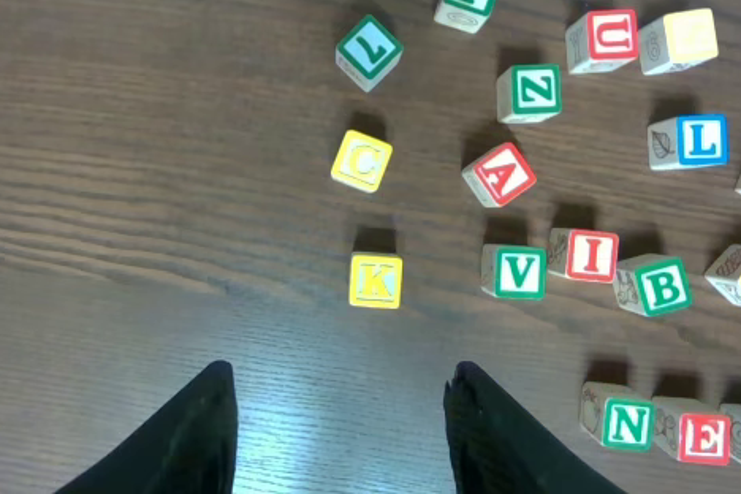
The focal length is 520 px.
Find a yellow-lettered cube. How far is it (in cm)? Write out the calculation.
Pixel: (363, 154)
Endpoints: (352, 185), (371, 137)
Apparent size = √((371 - 352)² + (185 - 137)²) = 52 px
Physical size ≈ 3.1 cm
Distance from the camera = focal length · physical size / apparent size = 520 · 3.1 / 52 = 31.0 cm
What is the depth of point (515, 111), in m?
0.307
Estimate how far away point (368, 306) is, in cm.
33.6
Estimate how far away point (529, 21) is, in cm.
33.9
